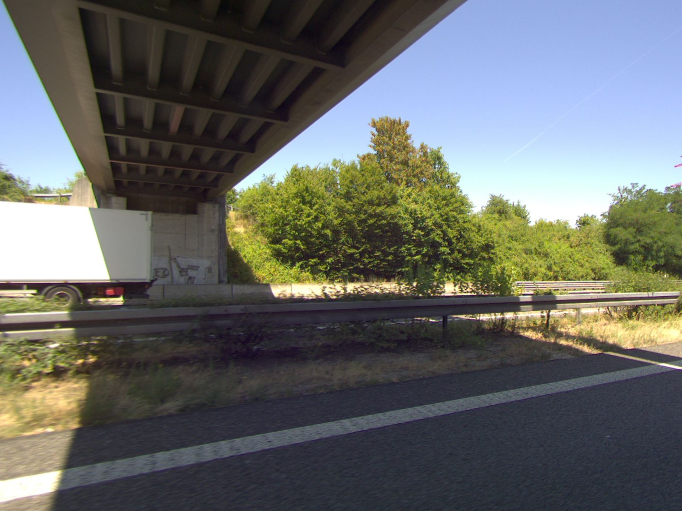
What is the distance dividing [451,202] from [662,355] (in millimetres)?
31422

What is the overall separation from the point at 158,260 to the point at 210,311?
466 inches

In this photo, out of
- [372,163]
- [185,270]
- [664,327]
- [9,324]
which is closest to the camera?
[9,324]

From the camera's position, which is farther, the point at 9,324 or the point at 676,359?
the point at 676,359

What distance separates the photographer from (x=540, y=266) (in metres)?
39.0

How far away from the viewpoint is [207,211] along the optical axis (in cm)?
2661

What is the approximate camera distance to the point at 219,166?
19.7 meters

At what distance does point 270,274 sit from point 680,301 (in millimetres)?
21498

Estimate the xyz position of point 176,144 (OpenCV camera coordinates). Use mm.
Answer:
(-6650, -4313, 18091)

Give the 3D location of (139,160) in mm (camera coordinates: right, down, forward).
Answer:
(-8222, -3771, 18434)

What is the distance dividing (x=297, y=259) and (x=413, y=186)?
37.1 feet

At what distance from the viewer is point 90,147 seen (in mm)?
16627

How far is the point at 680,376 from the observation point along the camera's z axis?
530 centimetres

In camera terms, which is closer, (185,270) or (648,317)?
(648,317)

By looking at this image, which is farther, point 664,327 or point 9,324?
point 664,327

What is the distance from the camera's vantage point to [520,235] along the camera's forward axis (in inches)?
1682

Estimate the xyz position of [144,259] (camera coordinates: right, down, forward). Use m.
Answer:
(-7.20, 0.15, 16.50)

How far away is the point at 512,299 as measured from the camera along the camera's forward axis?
8500mm

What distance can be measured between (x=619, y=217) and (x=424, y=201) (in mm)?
28823

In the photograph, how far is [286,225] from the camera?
30776mm

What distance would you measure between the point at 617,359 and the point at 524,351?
4.31 ft

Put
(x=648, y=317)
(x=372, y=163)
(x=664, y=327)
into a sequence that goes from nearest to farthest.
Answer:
(x=664, y=327) → (x=648, y=317) → (x=372, y=163)

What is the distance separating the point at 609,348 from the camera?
6893 millimetres
